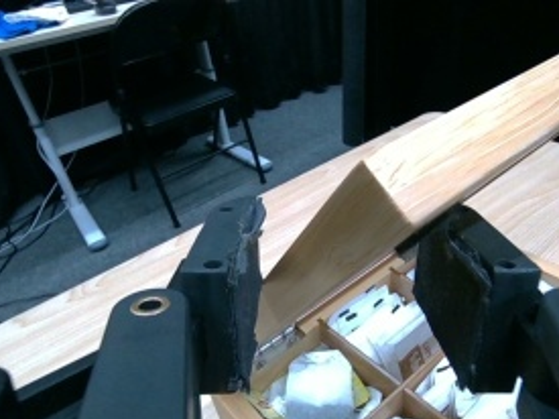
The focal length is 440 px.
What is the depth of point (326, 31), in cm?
273.6
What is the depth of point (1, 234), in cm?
183.4
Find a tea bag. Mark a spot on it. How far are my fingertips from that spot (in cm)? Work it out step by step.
Where the fingertips would meet: pixel (348, 252), depth ≈ 11.2 cm
Tea bag: pixel (320, 391), depth ≈ 25.3 cm
Forward = object depth - fingertip depth = 25.3 - 11.2 = 14.1 cm
Right of the fingertips ≈ -0.4 cm
Down from the fingertips ≈ 8.2 cm
Distance = √(forward² + right² + down²) = √(14.1² + (-0.4)² + 8.2²) = 16.3 cm
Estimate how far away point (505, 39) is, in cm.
100.8
